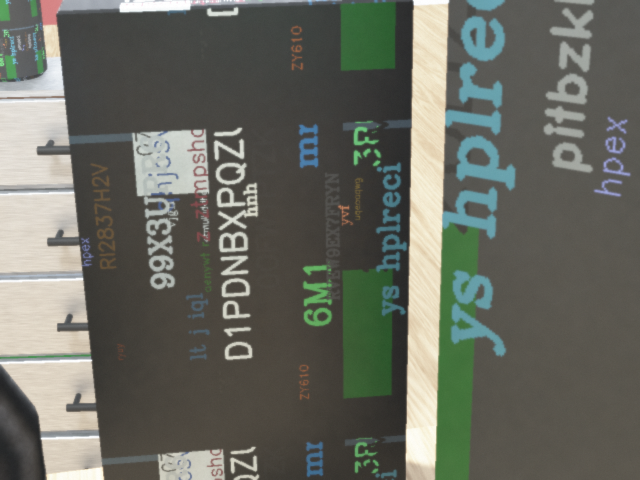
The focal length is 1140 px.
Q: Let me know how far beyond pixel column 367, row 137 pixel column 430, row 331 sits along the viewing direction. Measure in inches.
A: 67.0 in
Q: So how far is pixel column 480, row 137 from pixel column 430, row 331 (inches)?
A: 70.9 in
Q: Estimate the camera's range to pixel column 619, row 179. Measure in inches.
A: 9.0 in
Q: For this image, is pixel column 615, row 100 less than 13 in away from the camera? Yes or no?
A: yes
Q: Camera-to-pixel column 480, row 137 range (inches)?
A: 9.5 in
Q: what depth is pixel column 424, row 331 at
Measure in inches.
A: 79.8 in
